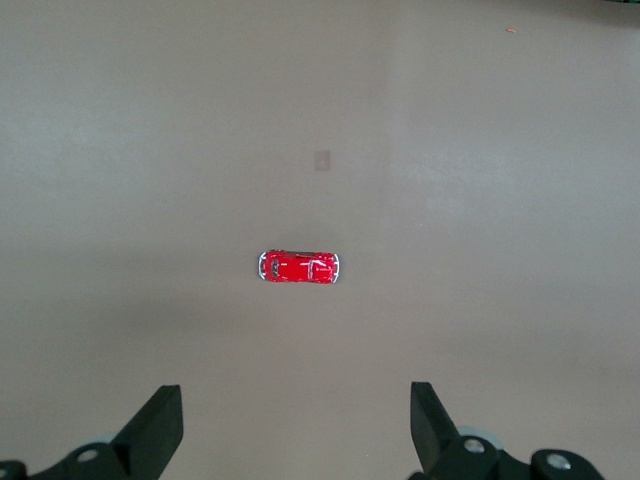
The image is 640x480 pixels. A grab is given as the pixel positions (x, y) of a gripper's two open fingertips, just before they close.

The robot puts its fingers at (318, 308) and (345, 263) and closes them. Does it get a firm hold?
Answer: No

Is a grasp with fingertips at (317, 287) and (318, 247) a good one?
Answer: Yes

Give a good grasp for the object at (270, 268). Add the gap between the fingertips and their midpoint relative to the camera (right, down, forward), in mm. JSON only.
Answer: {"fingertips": [[299, 285], [300, 245]], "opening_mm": 59, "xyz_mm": [-34, 32, 579]}

